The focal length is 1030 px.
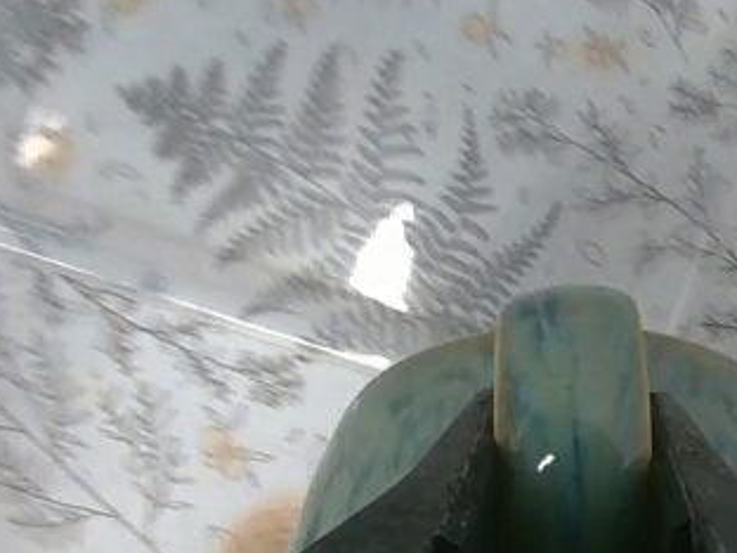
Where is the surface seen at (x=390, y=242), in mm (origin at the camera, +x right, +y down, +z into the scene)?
(9, -11, 344)

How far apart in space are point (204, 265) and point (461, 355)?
195mm

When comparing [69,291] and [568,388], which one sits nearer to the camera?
[568,388]

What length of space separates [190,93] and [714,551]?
0.29 m

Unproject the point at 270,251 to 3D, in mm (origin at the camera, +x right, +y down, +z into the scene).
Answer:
(-30, -8, 348)

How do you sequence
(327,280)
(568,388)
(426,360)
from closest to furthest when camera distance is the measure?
(568,388), (426,360), (327,280)

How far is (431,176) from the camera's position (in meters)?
0.34

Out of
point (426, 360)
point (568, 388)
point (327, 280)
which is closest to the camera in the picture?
point (568, 388)

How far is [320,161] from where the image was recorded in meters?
0.35

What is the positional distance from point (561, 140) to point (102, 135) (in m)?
0.15

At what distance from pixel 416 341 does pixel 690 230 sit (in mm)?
100

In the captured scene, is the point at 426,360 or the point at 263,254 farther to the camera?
the point at 263,254

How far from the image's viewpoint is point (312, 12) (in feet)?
1.13

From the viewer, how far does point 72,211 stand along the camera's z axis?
0.35 m

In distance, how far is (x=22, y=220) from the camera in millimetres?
354

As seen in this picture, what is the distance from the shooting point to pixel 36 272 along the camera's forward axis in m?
0.35

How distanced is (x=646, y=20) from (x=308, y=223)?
5.18 inches

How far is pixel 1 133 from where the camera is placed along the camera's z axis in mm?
354

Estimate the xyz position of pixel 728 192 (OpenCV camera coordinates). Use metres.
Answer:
(0.123, -0.029, 0.334)

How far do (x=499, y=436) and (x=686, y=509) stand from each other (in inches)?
1.26

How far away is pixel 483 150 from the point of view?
0.34 meters

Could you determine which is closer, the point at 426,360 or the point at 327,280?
the point at 426,360

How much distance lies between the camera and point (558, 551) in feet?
0.38
